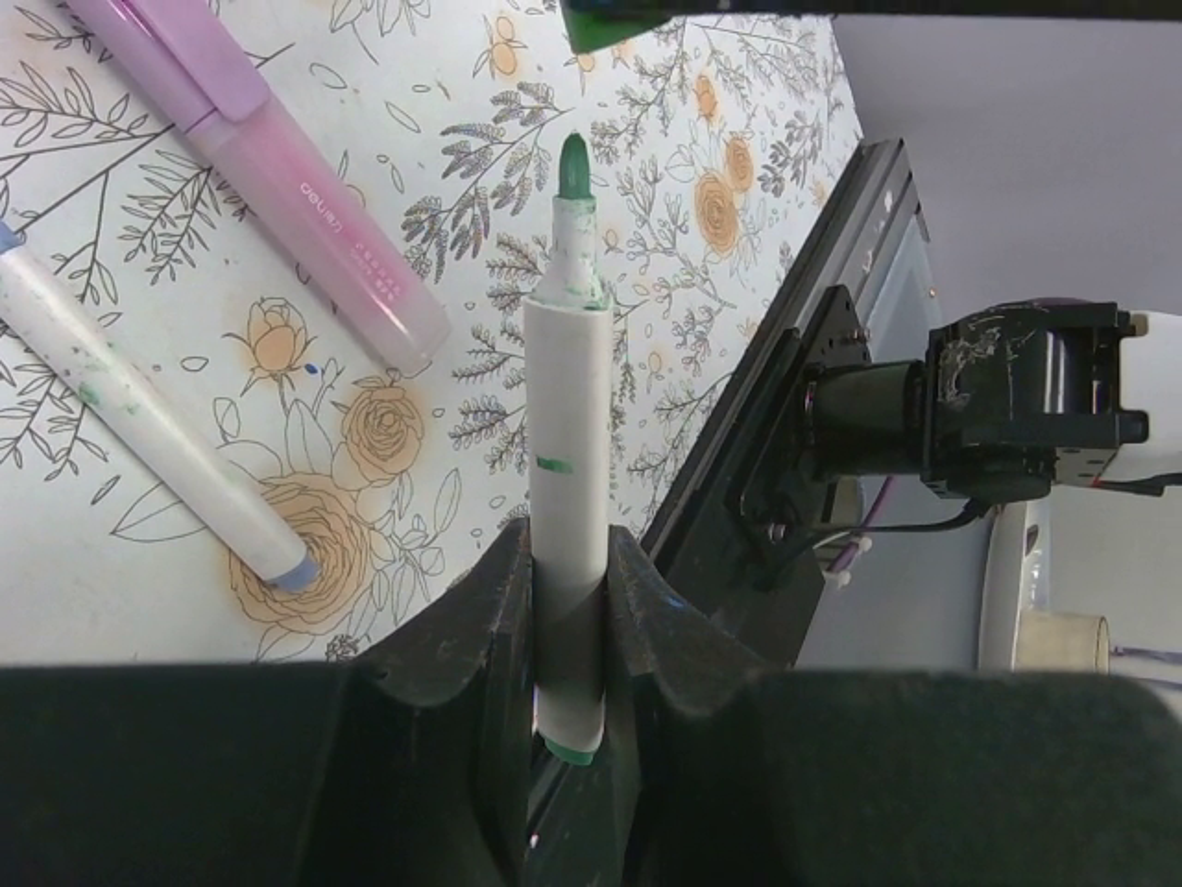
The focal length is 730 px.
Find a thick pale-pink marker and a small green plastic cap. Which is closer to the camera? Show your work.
Thick pale-pink marker: at (170, 45), depth ≈ 15.1 cm
Small green plastic cap: at (593, 32), depth ≈ 8.1 cm
Comparison: 8.1 < 15.1
Answer: small green plastic cap
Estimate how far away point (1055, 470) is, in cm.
32.5
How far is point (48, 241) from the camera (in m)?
0.148
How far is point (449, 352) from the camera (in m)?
0.226
